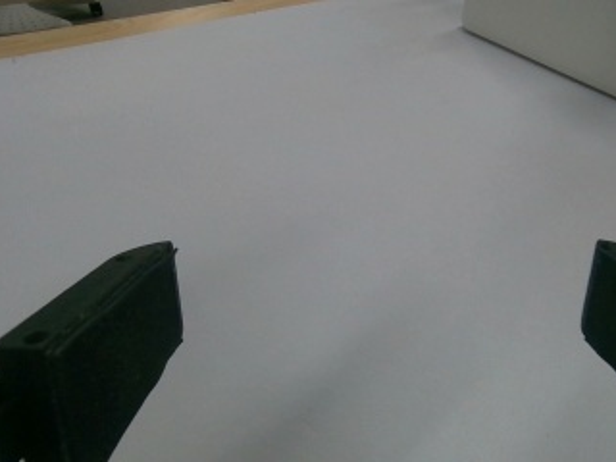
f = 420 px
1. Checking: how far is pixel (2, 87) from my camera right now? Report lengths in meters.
0.297 meters
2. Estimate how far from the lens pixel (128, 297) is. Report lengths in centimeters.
7.4 centimeters
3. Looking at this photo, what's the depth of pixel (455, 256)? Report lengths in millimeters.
204 millimeters
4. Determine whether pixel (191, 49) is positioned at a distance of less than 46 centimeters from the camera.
Yep
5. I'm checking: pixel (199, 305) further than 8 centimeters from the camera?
Yep
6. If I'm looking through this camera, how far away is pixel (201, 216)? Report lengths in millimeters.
218 millimeters
